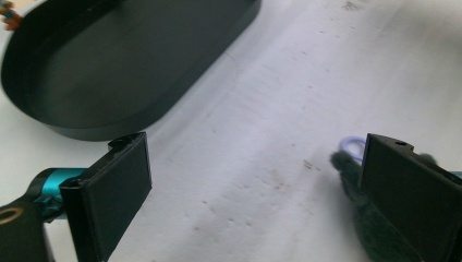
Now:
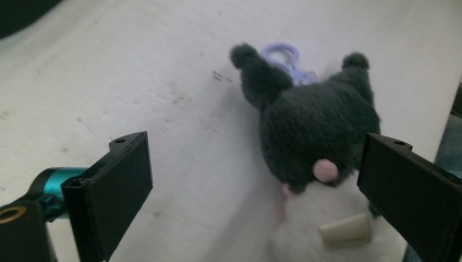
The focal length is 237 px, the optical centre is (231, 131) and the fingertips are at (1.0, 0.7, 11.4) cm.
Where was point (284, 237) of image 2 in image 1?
out of view
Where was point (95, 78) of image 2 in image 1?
[213, 165]
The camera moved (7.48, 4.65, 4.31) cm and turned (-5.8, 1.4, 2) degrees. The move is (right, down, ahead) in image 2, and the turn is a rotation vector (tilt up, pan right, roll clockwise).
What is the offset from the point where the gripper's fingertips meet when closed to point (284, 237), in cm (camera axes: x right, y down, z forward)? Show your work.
Same point in image 1: out of view, so can't triangulate
Depth by eye ~ 12.9 cm
Right of the camera = (x - centre x) * depth / focal length = (284 - 231) * 12.9 / 237 = 2.9 cm
Down from the camera = (y - centre y) * depth / focal length = (237 - 131) * 12.9 / 237 = 5.8 cm
Offset = (right, down, depth) - fingertips = (2.9, 5.8, 12.9) - (1.0, 0.7, 11.4) = (1.9, 5.1, 1.5) cm
Is that point where the fingertips would close? no
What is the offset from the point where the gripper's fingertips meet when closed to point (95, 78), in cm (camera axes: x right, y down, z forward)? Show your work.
Same point in image 1: (213, 165)
Lens distortion: small
Corrected for the turn = (213, 165) rotated by (5.8, -1.4, -2) degrees = (208, 142)
Shift in x = 208 - 95 = 113 px
Pixels from centre = 208 - 231 = -23 px
Depth = (focal length * move right - pixels from centre * move ahead) / shift = (237 * 7.48 - (-23) * 4.31) / 113 = (1772.76 - (-99.13)) / 113 = 1871.89 / 113 = 16.6 cm
Right of the camera = (x - centre x) * depth / focal length = (95 - 231) * 16.6 / 237 = -9.5 cm
Down from the camera = (y - centre y) * depth / focal length = (78 - 131) * 16.6 / 237 = -3.7 cm
Offset = (right, down, depth) - fingertips = (-9.5, -3.7, 16.6) - (1.0, 0.7, 11.4) = (-10.5, -4.4, 5.2) cm
Is that point where the fingertips would close? no
